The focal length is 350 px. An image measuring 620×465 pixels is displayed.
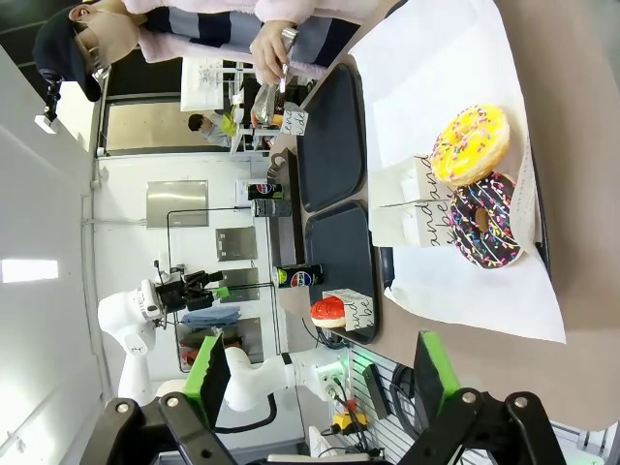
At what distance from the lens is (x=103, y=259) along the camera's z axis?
3.504 meters

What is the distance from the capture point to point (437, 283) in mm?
416

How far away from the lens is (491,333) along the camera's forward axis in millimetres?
349

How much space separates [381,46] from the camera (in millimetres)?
459

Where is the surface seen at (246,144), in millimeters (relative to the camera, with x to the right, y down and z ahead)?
(-635, -936, 3348)

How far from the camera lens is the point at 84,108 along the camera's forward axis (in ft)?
10.628

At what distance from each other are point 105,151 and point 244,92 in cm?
203.5

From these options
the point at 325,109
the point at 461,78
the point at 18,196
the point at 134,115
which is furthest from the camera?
the point at 134,115

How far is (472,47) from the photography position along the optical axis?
315 mm

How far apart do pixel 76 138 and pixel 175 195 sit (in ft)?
4.543

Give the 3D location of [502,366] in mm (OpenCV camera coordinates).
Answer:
(212, 141, 330)

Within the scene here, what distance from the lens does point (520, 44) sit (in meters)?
0.269

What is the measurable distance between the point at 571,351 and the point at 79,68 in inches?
35.77

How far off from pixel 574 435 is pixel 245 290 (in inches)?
151.63

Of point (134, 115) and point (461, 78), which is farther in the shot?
point (134, 115)

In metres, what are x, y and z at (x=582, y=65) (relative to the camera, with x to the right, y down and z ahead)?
(0.236, -0.151, 0.210)

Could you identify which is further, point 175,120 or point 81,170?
point 175,120

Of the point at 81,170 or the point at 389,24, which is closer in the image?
the point at 389,24

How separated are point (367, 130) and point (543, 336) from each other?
39.3 centimetres

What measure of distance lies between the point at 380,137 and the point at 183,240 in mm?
3644

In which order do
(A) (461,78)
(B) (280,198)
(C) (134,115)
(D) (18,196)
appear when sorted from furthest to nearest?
(C) (134,115) > (D) (18,196) > (B) (280,198) > (A) (461,78)

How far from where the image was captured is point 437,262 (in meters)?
0.417

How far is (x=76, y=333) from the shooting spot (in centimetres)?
287.2
